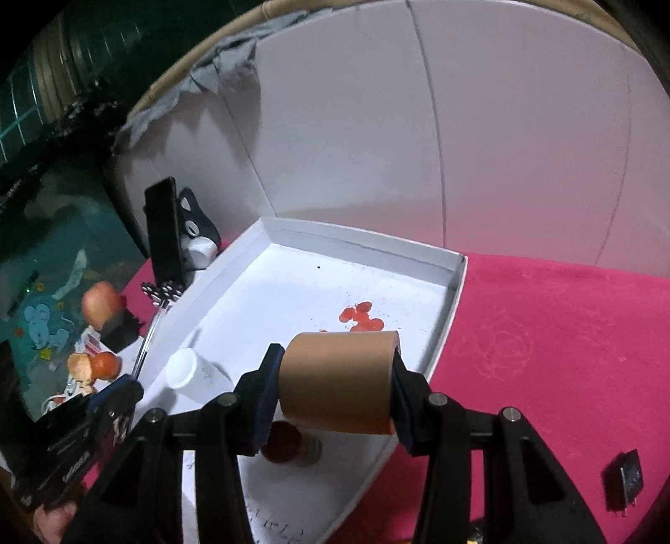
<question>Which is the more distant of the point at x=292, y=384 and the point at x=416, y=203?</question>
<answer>The point at x=416, y=203</answer>
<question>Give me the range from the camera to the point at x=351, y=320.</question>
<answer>9 inches</answer>
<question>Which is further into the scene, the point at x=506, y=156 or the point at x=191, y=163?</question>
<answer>The point at x=191, y=163</answer>
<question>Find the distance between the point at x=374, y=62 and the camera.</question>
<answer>6 inches</answer>
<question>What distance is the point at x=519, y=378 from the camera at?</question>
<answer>6 inches</answer>
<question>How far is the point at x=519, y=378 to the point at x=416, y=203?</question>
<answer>7 inches</answer>
